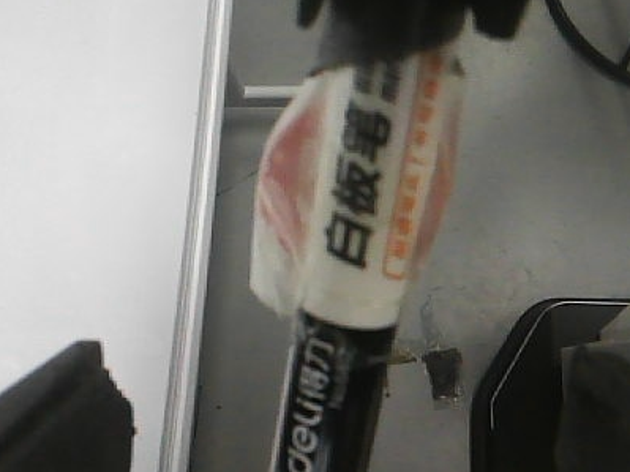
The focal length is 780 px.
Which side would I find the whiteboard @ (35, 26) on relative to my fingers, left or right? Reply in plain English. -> My answer: left.
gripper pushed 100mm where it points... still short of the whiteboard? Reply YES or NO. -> YES.
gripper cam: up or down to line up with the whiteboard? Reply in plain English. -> In the picture, up.
